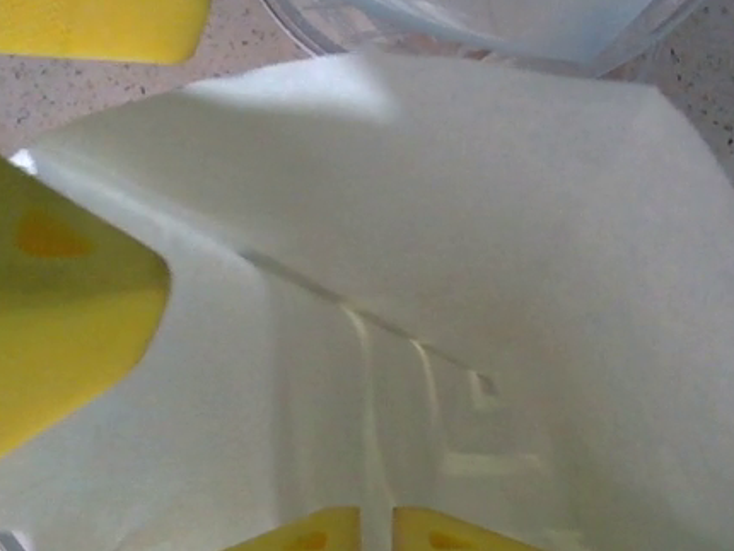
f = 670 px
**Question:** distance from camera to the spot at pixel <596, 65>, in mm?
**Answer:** approx. 113 millimeters

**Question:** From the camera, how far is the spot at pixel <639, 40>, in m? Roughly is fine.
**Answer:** approx. 0.11 meters

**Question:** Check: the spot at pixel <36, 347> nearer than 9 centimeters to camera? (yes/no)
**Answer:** yes

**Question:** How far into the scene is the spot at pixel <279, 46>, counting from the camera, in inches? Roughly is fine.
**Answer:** approx. 12 inches

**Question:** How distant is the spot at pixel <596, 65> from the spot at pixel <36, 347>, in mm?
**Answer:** approx. 98 millimeters

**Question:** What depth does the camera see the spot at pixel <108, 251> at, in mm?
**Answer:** approx. 55 millimeters

